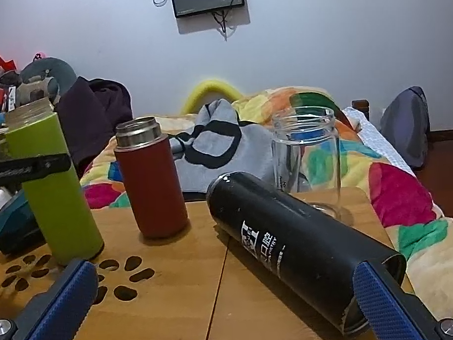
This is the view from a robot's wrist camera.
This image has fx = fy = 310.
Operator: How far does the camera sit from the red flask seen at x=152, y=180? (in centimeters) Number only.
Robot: 31.1
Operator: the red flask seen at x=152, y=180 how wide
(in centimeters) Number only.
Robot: 5.8
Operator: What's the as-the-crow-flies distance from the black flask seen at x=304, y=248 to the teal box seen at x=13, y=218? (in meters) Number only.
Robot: 0.361
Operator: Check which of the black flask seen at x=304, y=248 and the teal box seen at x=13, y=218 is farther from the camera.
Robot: teal box
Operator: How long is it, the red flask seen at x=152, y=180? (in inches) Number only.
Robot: 5.3
